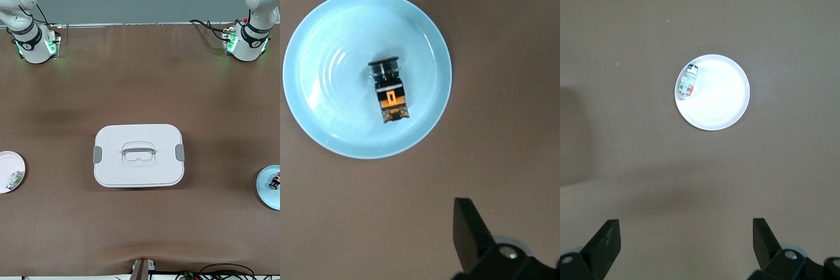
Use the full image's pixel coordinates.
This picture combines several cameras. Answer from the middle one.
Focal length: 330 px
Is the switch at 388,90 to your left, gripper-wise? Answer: no
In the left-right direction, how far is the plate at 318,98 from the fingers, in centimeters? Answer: Estimate: 5.9 centimeters to the left.
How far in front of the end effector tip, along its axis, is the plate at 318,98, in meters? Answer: 0.208 meters along the approach axis.
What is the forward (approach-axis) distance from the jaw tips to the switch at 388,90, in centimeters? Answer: 18.1 centimeters in the pointing direction.
